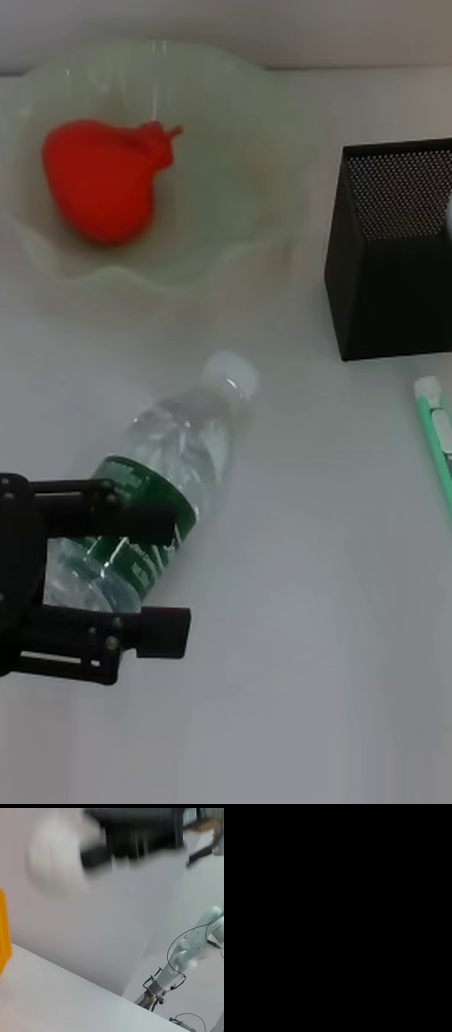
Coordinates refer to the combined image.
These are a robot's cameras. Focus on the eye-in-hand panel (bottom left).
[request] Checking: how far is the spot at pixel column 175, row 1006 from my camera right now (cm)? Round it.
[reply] It's about 244 cm away.
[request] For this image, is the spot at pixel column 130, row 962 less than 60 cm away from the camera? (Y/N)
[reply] N
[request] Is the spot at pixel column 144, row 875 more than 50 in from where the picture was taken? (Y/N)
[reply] N
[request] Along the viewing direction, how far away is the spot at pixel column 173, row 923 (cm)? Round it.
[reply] Roughly 240 cm.
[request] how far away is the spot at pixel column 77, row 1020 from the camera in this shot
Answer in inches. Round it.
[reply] Depth: 25 in.
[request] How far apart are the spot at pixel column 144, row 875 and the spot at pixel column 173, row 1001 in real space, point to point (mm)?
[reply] I get 1700 mm.
